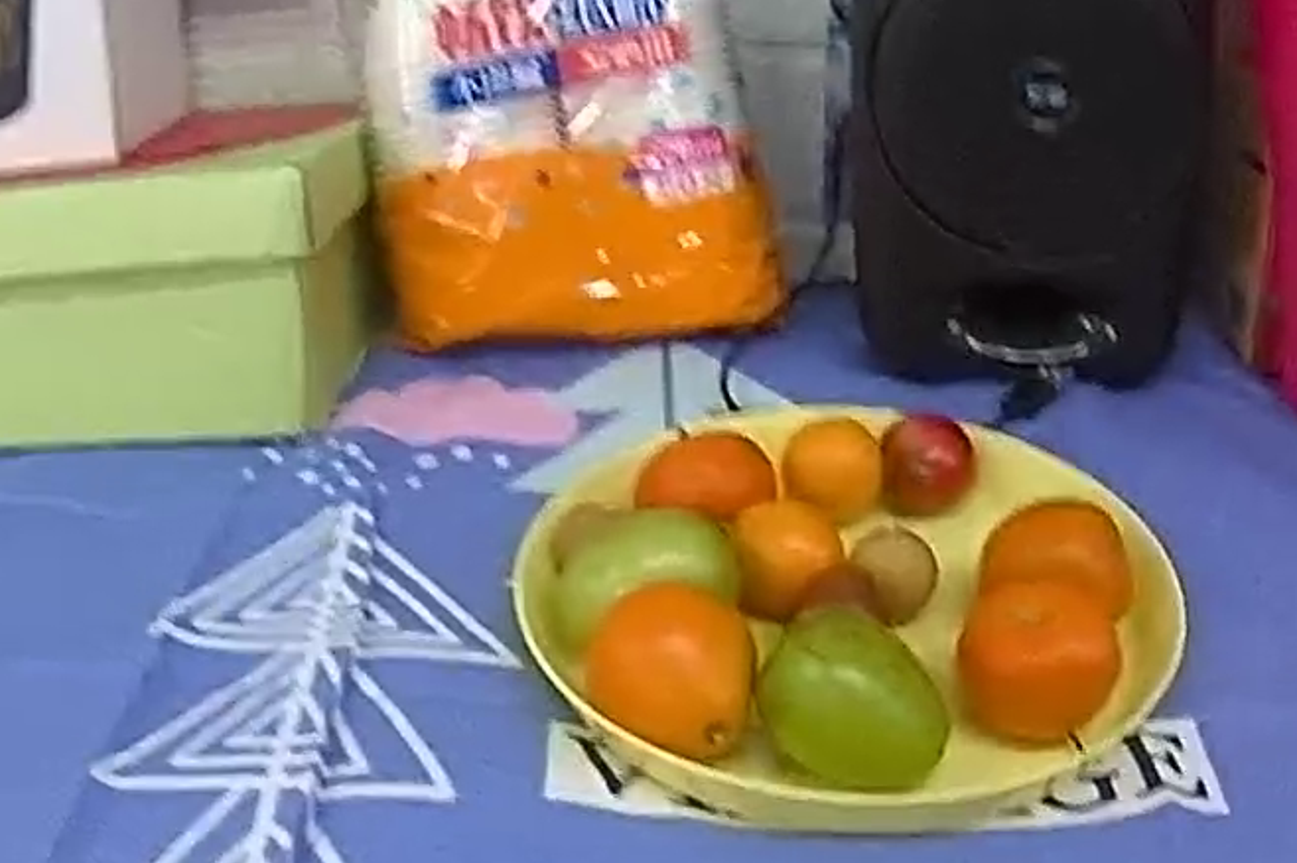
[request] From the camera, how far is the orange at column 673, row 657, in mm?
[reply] Roughly 343mm from the viewpoint.
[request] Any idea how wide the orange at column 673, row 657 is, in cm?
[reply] About 4.0cm.
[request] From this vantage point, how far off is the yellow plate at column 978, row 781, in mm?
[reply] Roughly 347mm from the viewpoint.
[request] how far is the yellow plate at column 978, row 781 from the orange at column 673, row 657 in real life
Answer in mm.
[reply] Around 81mm.
